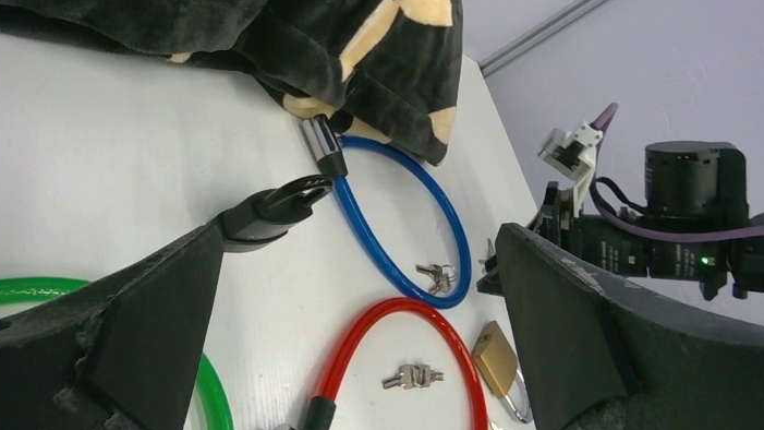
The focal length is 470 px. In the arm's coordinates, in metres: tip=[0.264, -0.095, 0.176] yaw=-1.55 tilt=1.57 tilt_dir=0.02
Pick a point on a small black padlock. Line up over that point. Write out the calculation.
Small black padlock: pixel (257, 222)
Where the gripper would land: (127, 361)
Error right in the image ≈ 0.037 m
Error up in the image ≈ 0.082 m
Image right, in the arm's axes = (cos(yaw), sin(yaw)) = (cos(-1.55), sin(-1.55)) = (0.021, -1.000)
Image up, in the arm's axes = (-sin(yaw), cos(yaw)) = (1.000, 0.021)
Move = error right * image right + error up * image up = 0.037 * (0.021, -1.000) + 0.082 * (1.000, 0.021) = (0.083, -0.035) m
Target = tip + move = (0.264, -0.095) + (0.083, -0.035) = (0.347, -0.130) m
Length of the move = sqrt(0.083^2 + (-0.035)^2) = 0.090 m
Lined up to begin with (within 0.02 m)? 0.090 >= 0.02, so no
